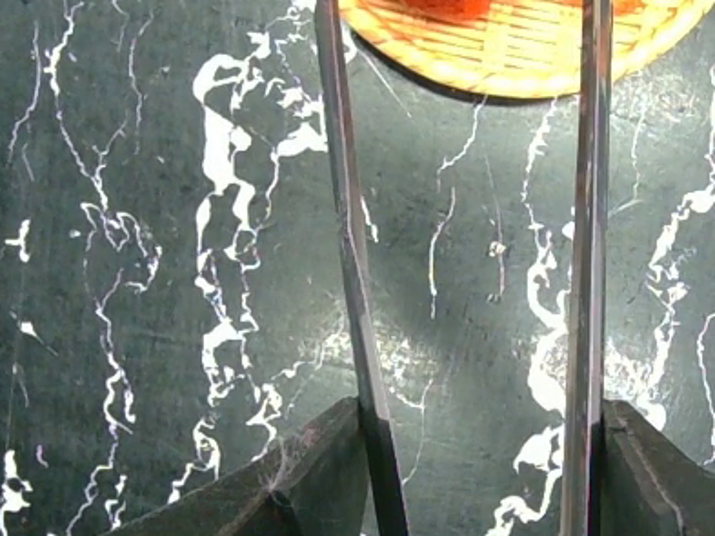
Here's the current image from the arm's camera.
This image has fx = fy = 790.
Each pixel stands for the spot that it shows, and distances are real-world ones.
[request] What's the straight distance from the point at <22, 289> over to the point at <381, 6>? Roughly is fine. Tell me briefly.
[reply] 177 mm
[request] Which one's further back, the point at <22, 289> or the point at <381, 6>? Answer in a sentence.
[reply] It's the point at <22, 289>.
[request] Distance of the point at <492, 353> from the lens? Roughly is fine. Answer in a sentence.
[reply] It's 329 mm away.
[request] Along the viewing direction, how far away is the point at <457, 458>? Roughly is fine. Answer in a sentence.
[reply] It's about 337 mm away.
